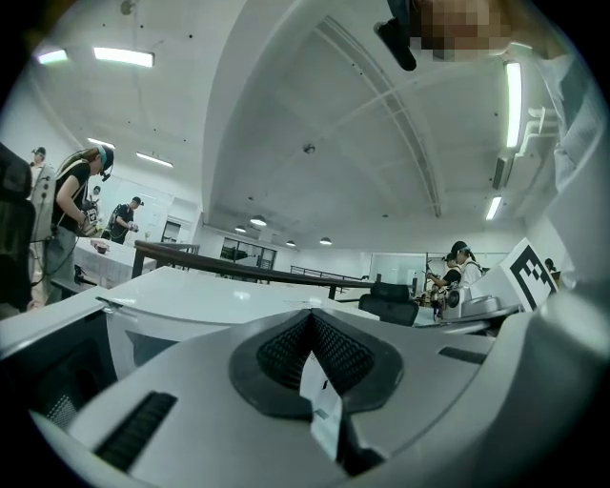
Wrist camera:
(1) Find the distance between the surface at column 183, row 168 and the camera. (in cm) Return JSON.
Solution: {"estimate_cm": 326.8}
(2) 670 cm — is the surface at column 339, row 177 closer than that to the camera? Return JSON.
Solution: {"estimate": true}
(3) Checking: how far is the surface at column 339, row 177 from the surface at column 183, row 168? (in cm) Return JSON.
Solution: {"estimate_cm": 461.6}
